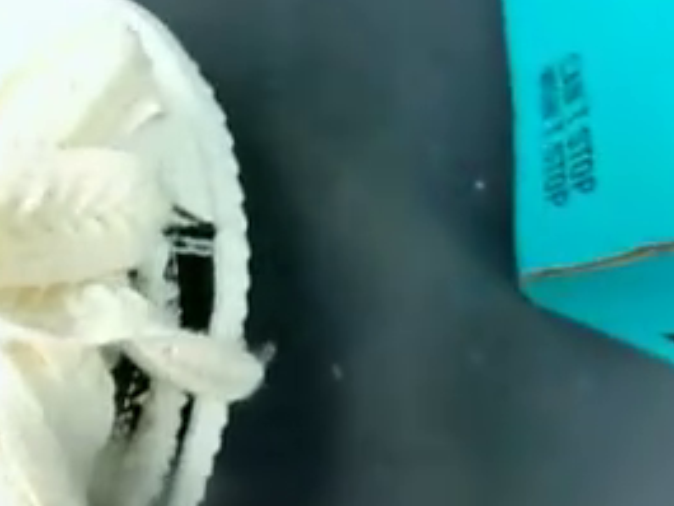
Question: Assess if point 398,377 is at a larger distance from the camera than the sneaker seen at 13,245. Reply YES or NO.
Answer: YES

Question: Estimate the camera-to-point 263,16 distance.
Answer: 0.160 m

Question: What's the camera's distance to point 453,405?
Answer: 0.151 m

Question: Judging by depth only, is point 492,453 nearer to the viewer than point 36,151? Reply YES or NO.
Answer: NO

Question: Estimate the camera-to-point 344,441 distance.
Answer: 0.139 m

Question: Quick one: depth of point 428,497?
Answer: 0.144 m

